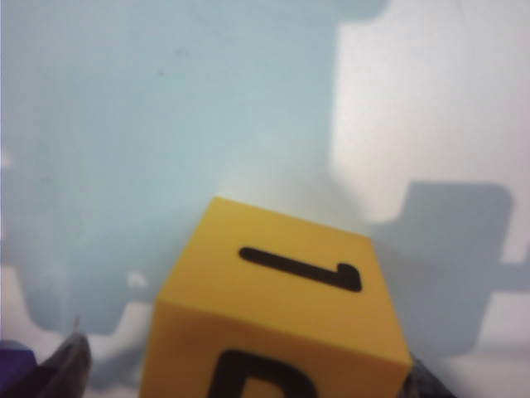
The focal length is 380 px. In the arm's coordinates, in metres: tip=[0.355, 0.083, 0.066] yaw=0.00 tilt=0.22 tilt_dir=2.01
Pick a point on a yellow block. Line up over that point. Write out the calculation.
Yellow block: at (262, 317)
Spot straight below the gripper: (234, 344)
Error right in the image ≈ 0.009 m
Error up in the image ≈ 0.020 m
Image right, in the arm's axes = (cos(yaw), sin(yaw)) = (cos(0.00), sin(0.00)) = (1.000, 0.000)
Image up, in the arm's axes = (-sin(yaw), cos(yaw)) = (0.000, 1.000)
Move = error right · image right + error up · image up = 0.009 · (1.000, 0.000) + 0.020 · (0.000, 1.000) = (0.009, 0.020) m
New position = tip + move = (0.355, 0.083) + (0.009, 0.020) = (0.364, 0.103) m
Length of the move = √(0.009² + 0.020²) = 0.022 m
Lined up before the move (within 0.02 m)? 0.022 ≥ 0.02, so no
